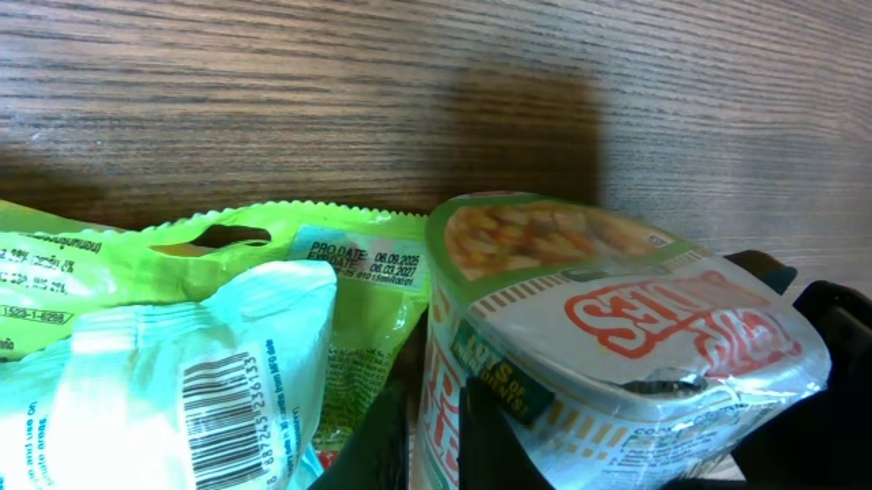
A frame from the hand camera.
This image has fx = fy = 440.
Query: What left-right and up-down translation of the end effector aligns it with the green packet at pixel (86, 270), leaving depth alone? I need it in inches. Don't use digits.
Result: three inches left, one inch up
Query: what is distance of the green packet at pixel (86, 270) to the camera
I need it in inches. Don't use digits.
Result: four inches
